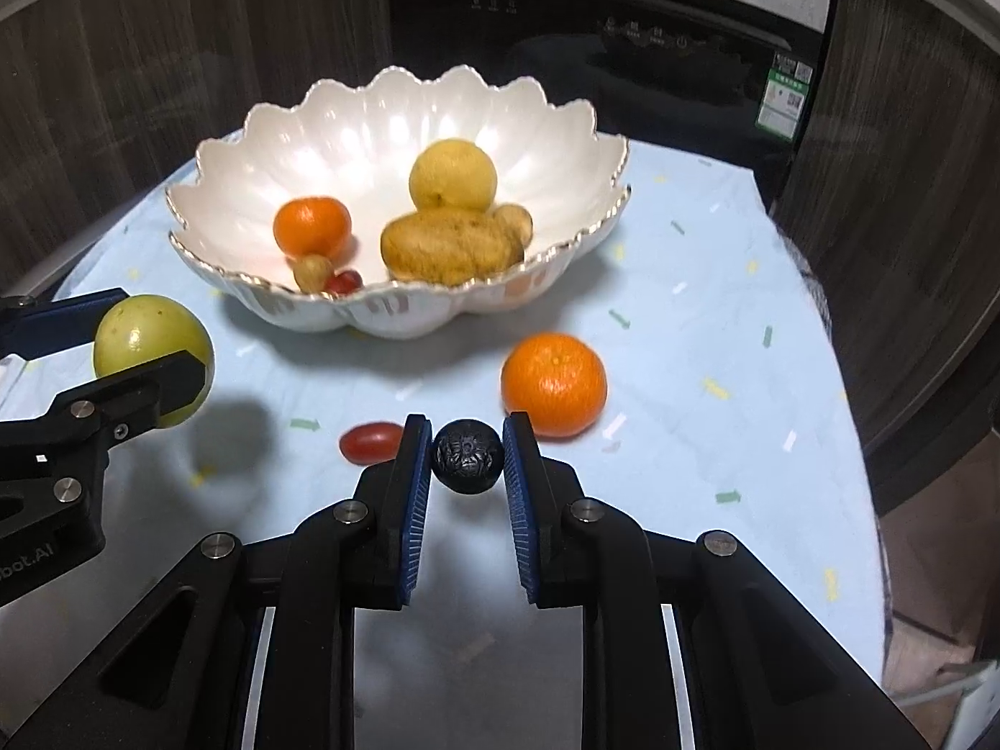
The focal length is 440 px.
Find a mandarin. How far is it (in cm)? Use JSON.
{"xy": [552, 378], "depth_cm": 17.1}
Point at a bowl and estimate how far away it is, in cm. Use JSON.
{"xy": [349, 144], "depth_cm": 33.8}
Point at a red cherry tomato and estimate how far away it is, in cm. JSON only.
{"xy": [373, 443], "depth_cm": 17.3}
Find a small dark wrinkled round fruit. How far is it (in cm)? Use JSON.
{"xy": [468, 449], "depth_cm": 11.3}
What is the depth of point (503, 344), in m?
0.223
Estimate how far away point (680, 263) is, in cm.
26.4
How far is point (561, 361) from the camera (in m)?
0.174
